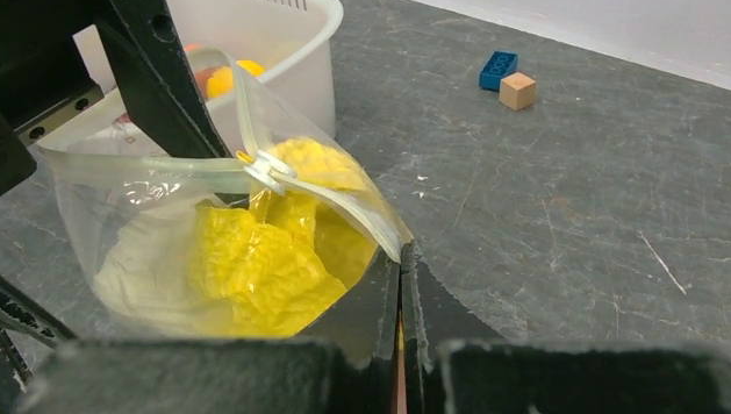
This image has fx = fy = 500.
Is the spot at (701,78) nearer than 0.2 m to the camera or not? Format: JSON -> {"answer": false}
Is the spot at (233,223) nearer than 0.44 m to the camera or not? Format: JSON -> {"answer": true}
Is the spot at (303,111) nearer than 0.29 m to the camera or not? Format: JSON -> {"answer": false}
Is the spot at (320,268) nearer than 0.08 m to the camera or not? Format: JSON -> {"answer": false}
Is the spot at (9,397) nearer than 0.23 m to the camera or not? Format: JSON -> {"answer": false}
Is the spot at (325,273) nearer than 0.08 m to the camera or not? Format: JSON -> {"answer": false}
